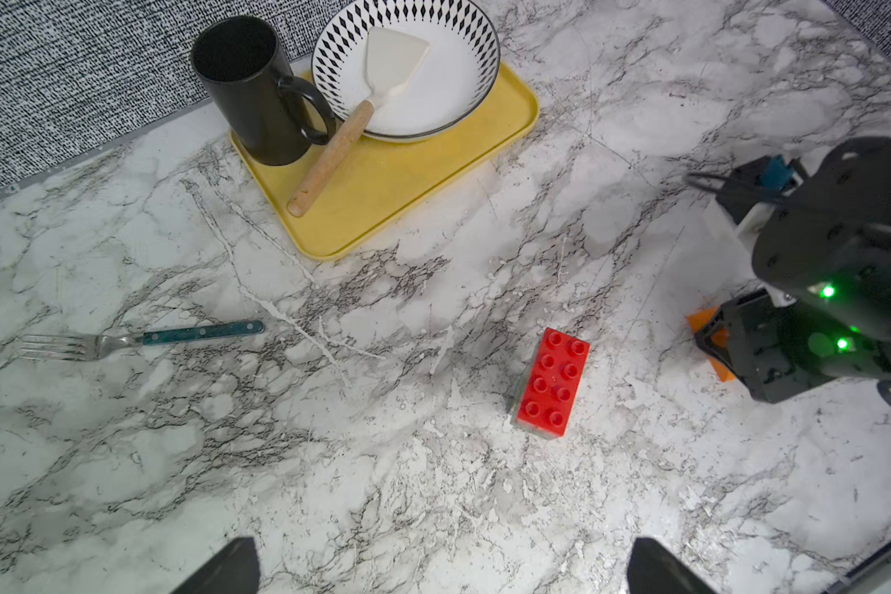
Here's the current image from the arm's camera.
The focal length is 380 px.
Operator: Range to the yellow plastic tray? I need it in inches. Reply in plain English.
Robot: 16.1 inches from the camera.
Operator: Looking at this photo, what's the depth of the black mug? I need it in inches. Reply in plain English.
Robot: Maybe 14.6 inches.
Operator: depth from camera for the fork
I need it in inches. Reply in plain English.
Robot: Maybe 14.5 inches.
Operator: Tell me how wide the black mug is. I need it in inches. Reply in plain English.
Robot: 2.9 inches
